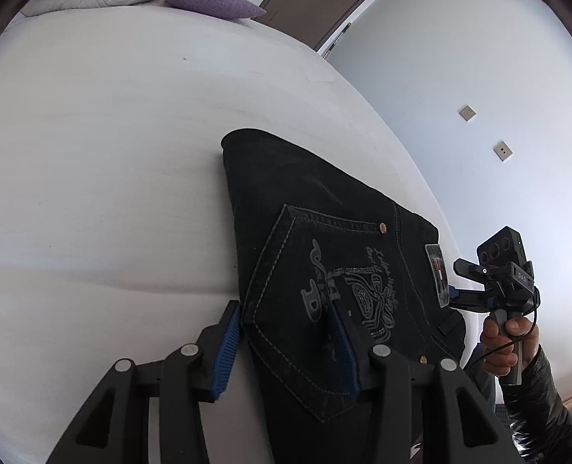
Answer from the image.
| camera range to the white bed at pixel [111, 169] | 13.0 cm |
| camera-to-point [364, 86] distance | 201.0 cm |
| estimated depth of point [430, 317] | 19.6 cm |
| closest to lens, point [116, 289] or point [471, 149] | point [116, 289] |
